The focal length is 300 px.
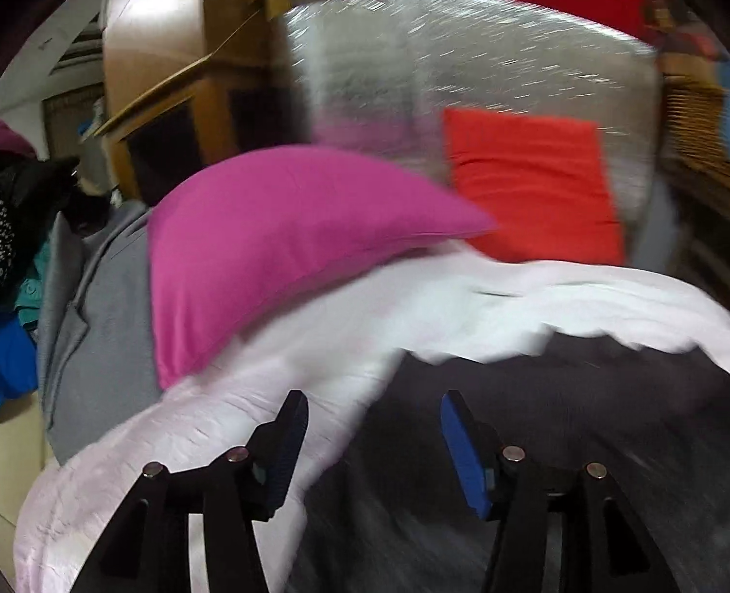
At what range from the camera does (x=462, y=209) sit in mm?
326

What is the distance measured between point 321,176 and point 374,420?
0.803 feet

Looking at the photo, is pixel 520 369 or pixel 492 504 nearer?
pixel 492 504

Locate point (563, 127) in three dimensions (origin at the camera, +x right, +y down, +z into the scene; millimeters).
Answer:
(459, -409, 501)

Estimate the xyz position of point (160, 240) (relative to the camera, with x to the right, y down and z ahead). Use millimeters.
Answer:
(-214, -63, 256)

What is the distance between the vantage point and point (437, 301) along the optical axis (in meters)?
0.345

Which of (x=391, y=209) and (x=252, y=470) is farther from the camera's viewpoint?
(x=391, y=209)

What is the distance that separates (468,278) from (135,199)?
85.3cm

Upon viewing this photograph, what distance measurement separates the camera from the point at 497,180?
20.75 inches

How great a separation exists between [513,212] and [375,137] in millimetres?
386

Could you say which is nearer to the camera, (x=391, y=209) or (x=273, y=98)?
(x=391, y=209)

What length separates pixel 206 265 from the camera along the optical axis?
0.757ft

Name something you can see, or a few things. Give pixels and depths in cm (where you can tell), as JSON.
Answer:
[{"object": "magenta pillow", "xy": [284, 239], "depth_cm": 24.7}, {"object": "white bedspread", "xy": [420, 298], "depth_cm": 34.3}, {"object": "silver headboard", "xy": [468, 65]}, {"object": "red pillow", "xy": [533, 181], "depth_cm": 50.4}, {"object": "grey coat", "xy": [99, 298]}]

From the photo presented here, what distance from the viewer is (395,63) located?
0.540 m

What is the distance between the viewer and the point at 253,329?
1.120ft

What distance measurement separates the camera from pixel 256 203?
0.851 ft

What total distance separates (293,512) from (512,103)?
0.835 meters

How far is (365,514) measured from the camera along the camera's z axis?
15.3 cm
